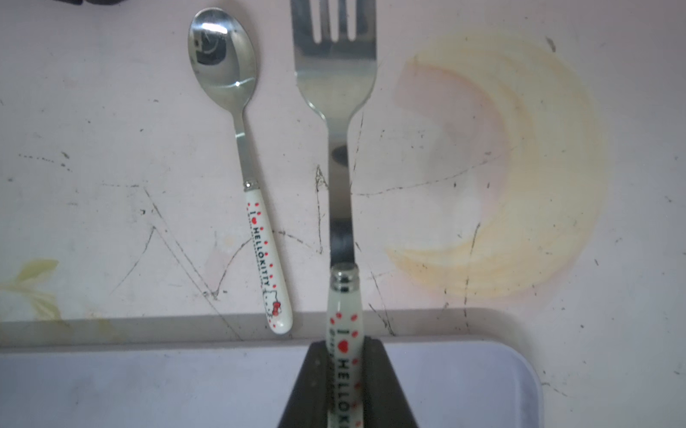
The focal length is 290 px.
> Where along the depth axis is the spot at pixel [358, 177], counting from the camera (cm)?
17.8 centimetres
> Where along the depth axis is the spot at pixel [271, 17], counting from the camera (cm)?
16.9 centimetres
> Where along the depth axis is the spot at pixel [24, 388], counting from the camera (cm)?
19.1 centimetres
> Where along the depth axis is the spot at pixel [313, 159], counting from the camera (cm)?
17.7 centimetres
> Where along the depth axis is the spot at pixel [249, 186], counting from the camera (cm)?
17.5 centimetres
